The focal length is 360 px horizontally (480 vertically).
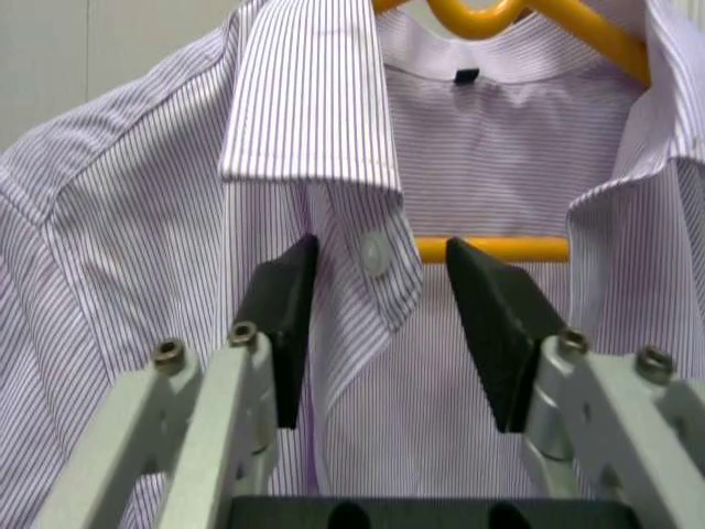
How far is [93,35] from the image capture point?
0.438 meters

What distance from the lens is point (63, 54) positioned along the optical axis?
42.4 cm

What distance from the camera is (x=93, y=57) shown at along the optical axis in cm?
43.7
